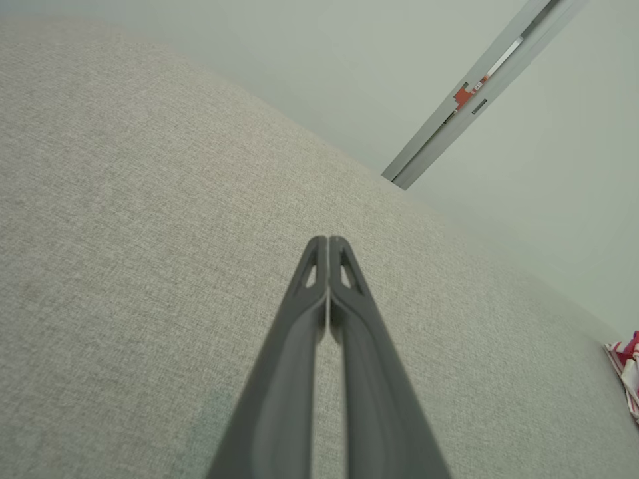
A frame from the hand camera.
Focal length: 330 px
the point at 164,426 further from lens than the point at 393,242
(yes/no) no
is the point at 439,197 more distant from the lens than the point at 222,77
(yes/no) yes
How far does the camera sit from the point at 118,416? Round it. 5 inches
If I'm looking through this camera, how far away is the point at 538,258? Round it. 34 inches
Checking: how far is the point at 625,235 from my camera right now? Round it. 31 inches
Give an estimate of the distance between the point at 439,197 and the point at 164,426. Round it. 30 inches
